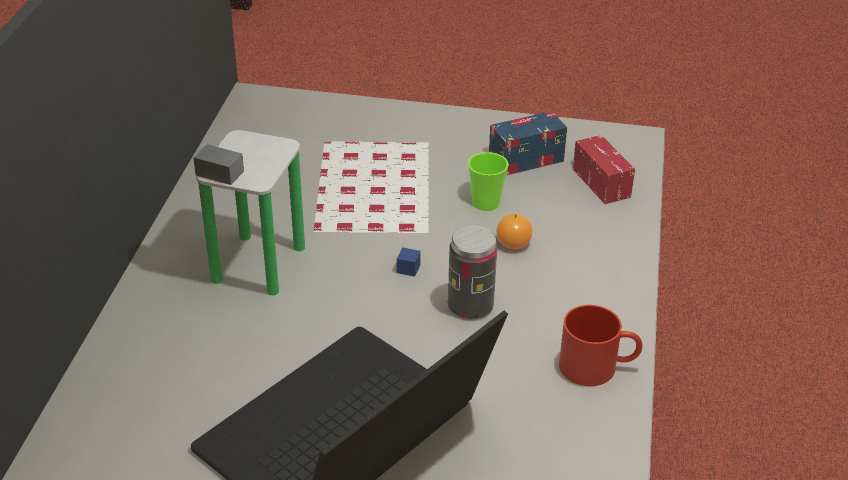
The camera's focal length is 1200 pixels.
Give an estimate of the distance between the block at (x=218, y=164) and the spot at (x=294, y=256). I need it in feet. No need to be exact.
1 foot

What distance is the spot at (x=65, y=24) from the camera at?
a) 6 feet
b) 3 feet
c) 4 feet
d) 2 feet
a) 6 feet

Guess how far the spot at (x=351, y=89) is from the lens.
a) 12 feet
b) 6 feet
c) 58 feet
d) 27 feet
a) 12 feet

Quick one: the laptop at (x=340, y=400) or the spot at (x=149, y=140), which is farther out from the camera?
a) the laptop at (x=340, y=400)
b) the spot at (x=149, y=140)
b) the spot at (x=149, y=140)

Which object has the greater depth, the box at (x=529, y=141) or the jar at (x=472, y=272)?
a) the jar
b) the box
b) the box

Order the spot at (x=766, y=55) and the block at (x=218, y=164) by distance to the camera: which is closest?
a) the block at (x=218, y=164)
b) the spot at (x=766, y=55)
a) the block at (x=218, y=164)

